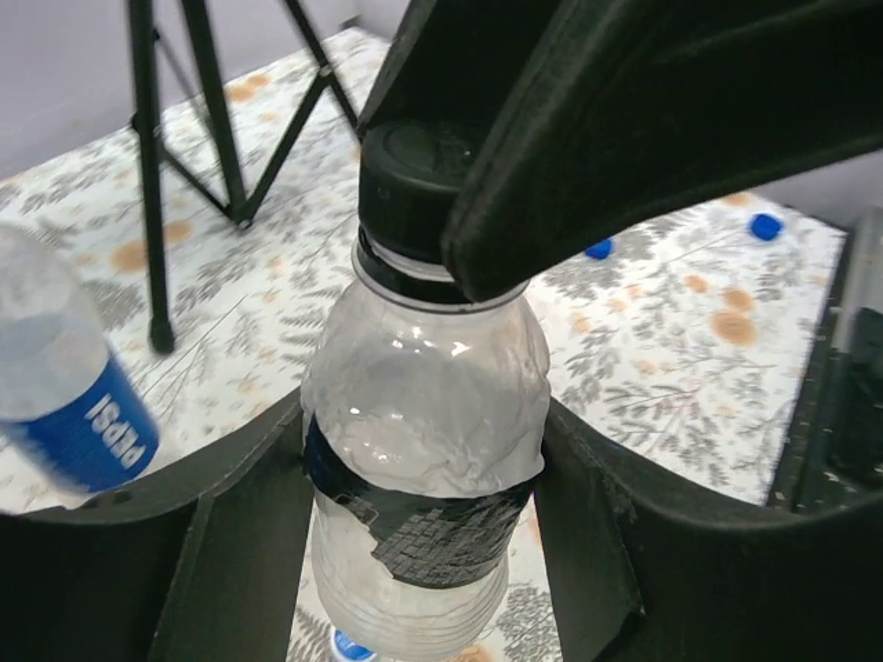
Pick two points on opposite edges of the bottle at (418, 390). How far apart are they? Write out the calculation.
True size ~ 5.1 cm
Opposite edges: (302, 390), (548, 390)
Size in the image = 548 - 302 = 246 px
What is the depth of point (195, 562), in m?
0.07
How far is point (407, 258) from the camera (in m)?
0.08
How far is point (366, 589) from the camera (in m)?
0.12
